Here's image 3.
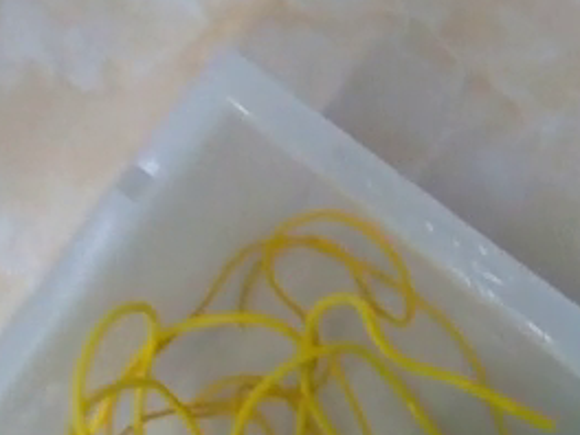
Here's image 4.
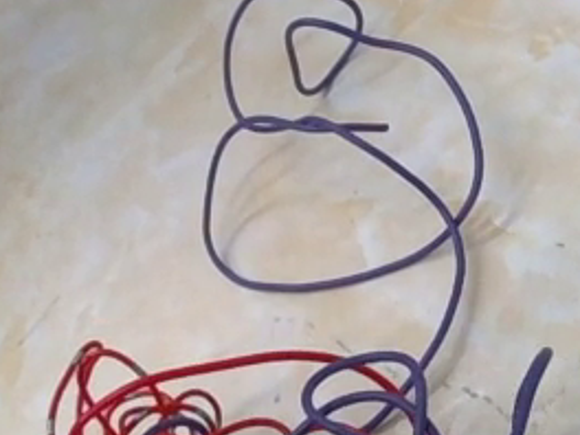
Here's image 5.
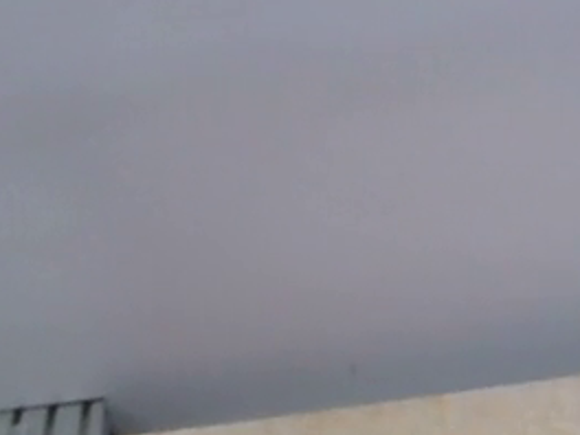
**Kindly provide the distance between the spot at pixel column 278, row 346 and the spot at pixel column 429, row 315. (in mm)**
Approx. 125 millimetres.

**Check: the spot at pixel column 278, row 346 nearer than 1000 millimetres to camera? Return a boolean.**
True

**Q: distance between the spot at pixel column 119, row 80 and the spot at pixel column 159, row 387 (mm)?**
Approx. 267 millimetres.

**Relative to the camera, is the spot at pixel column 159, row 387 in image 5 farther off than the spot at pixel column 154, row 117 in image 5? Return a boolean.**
True

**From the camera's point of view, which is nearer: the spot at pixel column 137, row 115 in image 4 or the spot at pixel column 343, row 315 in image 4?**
The spot at pixel column 343, row 315 in image 4.

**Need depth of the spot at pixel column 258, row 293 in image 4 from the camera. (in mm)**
Approx. 244 millimetres.

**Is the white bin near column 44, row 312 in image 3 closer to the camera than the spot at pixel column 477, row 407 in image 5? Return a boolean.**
True

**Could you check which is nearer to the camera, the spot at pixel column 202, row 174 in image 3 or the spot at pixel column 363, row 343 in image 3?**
The spot at pixel column 202, row 174 in image 3.

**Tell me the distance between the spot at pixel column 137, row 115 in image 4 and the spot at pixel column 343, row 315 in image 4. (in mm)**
Approx. 122 millimetres.

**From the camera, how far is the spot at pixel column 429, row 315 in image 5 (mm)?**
Approx. 781 millimetres.

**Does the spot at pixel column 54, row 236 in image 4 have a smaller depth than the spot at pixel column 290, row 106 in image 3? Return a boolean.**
False

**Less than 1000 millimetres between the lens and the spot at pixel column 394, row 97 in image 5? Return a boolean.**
True

